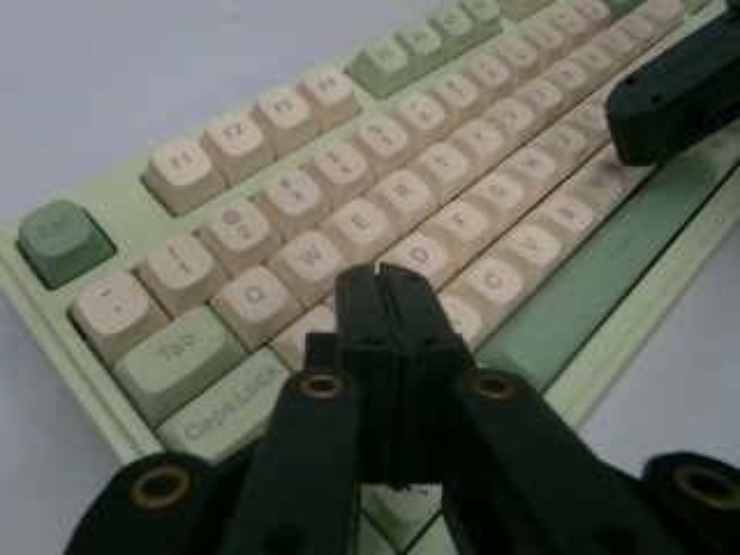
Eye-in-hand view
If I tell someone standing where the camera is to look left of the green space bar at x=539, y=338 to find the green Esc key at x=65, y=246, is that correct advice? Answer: yes
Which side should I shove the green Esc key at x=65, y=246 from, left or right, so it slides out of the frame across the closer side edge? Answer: right
